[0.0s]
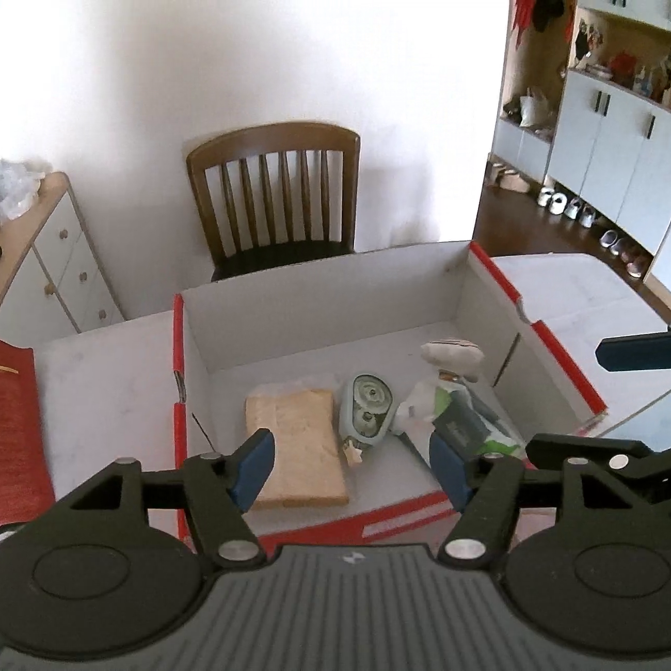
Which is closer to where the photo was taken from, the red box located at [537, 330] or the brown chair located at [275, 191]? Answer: The red box
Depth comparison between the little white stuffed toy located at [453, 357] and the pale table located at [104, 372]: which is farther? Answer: The pale table
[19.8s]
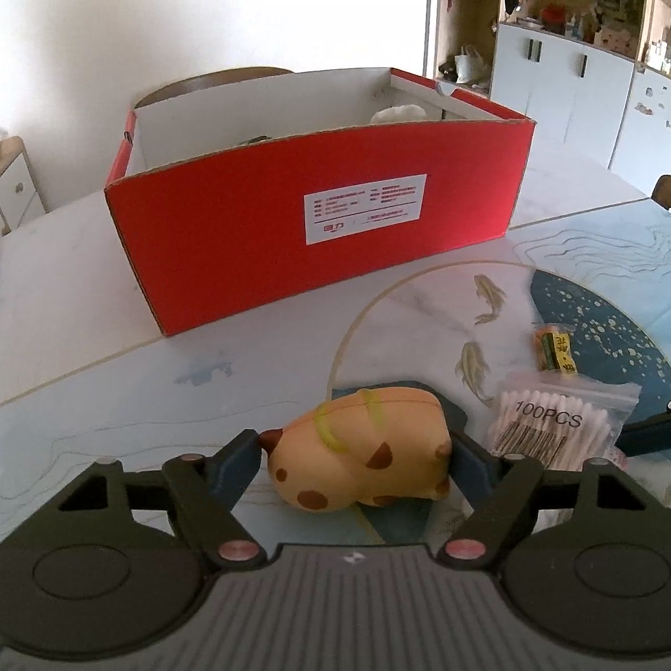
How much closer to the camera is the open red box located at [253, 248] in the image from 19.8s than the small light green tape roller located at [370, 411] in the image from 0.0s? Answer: 4.4 inches
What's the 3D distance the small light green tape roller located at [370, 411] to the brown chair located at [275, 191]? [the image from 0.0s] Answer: 33.8 inches
